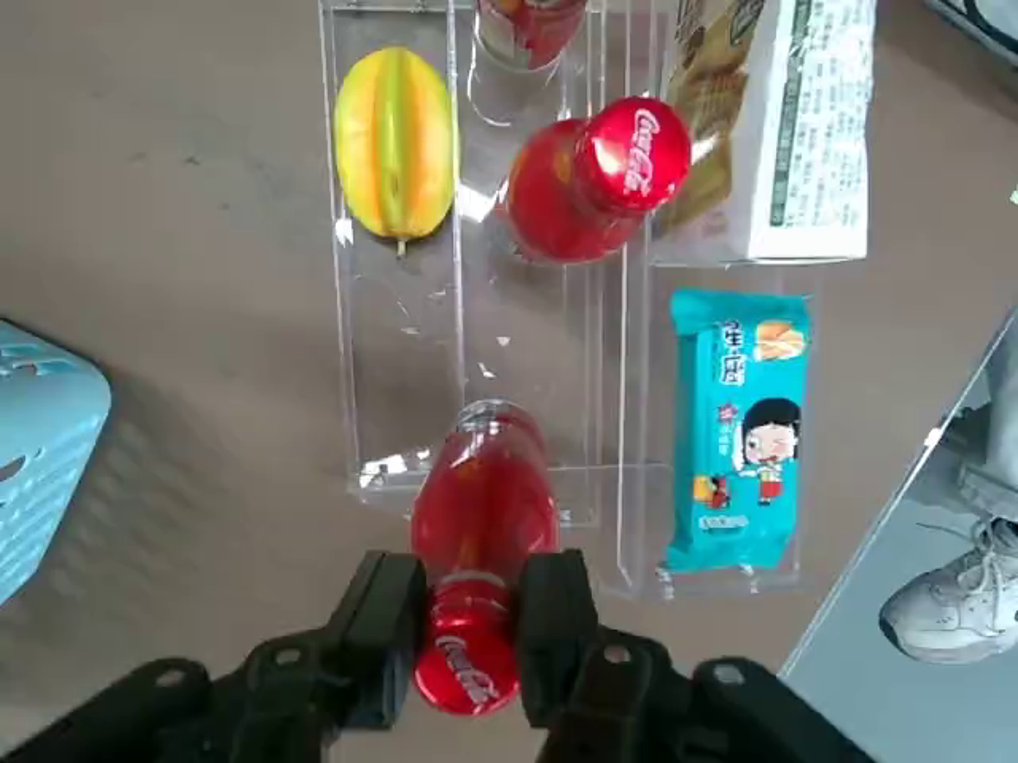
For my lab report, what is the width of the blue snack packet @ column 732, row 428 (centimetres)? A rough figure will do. 5 centimetres
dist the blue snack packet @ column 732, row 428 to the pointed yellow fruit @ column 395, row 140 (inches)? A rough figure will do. 9 inches
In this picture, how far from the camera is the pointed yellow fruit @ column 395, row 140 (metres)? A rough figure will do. 0.33 metres
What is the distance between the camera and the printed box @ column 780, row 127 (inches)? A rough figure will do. 7 inches
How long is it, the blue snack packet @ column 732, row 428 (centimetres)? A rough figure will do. 12 centimetres
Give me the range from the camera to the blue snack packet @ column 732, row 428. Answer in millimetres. 247 millimetres
